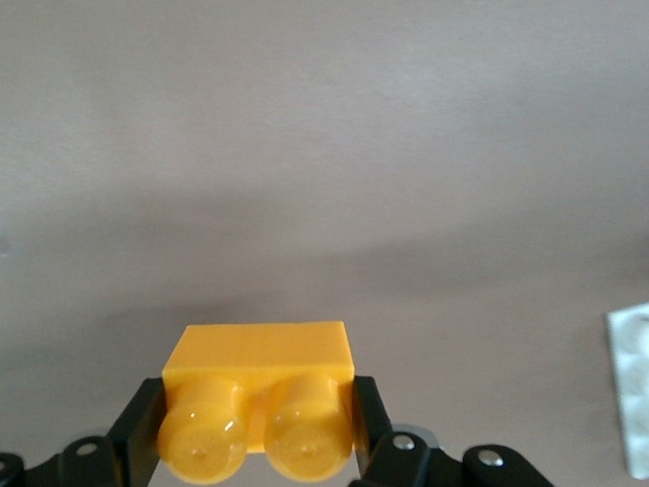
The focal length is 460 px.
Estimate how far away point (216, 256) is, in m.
0.284
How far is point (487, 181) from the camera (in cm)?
28.6
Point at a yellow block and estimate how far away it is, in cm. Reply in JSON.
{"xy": [252, 387], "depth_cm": 14.8}
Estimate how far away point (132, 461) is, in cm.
12.4
